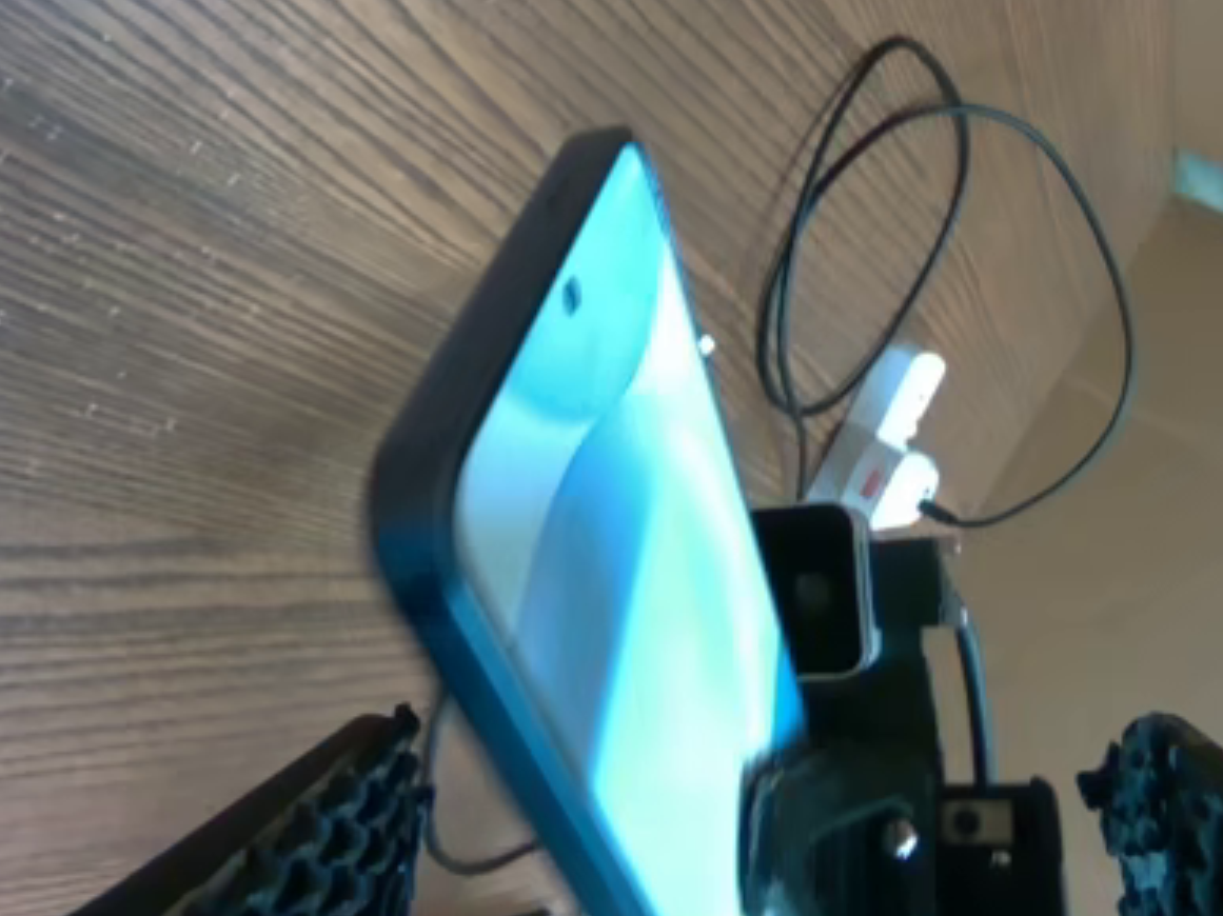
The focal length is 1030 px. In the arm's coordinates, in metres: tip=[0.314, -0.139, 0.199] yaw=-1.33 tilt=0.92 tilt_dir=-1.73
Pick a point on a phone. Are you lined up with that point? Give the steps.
Phone: at (560, 532)
Going straight down, the gripper lands at: (608, 678)
Gap right in the picture ~ 0.002 m
Gap up in the picture ~ 0.016 m
Picture right, in the arm's axes = (cos(yaw), sin(yaw)) = (cos(-1.33), sin(-1.33)) = (0.238, -0.971)
Picture up, in the arm's axes = (-sin(yaw), cos(yaw)) = (0.971, 0.238)
Move = gap right * picture right + gap up * picture up = 0.002 * (0.238, -0.971) + 0.016 * (0.971, 0.238) = (0.016, 0.002) m
New position = tip + move = (0.314, -0.139) + (0.016, 0.002) = (0.330, -0.137) m
Distance to move = sqrt(0.016**2 + 0.002**2) = 0.016 m
Lined up (within 0.02 m)? 0.016 < 0.02, so yes
